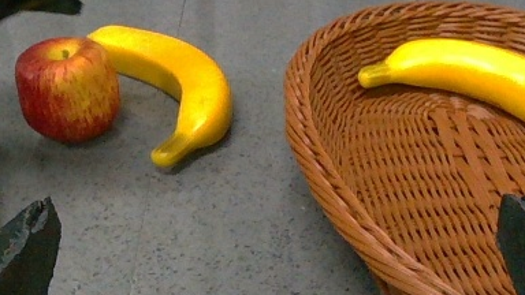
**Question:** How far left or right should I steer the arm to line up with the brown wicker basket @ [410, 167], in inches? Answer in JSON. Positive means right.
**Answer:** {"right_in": 4.4}

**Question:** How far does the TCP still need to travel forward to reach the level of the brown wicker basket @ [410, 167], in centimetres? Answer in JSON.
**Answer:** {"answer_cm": 19.4}

